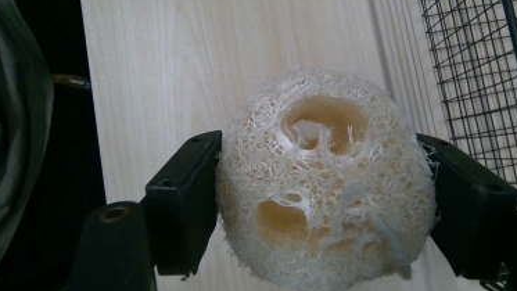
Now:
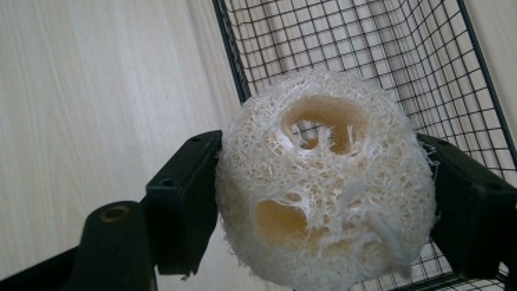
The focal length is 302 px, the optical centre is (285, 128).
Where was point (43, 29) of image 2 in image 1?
out of view
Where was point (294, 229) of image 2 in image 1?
moved
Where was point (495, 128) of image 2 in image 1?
out of view
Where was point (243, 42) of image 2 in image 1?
out of view
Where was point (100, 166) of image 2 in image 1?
[234, 74]
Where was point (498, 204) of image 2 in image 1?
on the gripper
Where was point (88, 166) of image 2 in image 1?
[219, 72]
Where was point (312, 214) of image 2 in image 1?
moved
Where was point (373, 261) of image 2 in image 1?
moved
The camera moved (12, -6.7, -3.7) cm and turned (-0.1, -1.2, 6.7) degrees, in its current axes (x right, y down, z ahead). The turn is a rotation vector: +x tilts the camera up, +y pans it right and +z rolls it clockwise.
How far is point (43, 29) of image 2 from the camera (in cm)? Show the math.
In image 1: out of view, so can't triangulate
Estimated depth: about 26.5 cm
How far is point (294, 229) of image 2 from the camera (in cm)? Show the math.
In image 1: it moved, so can't triangulate
Estimated depth: about 7.6 cm
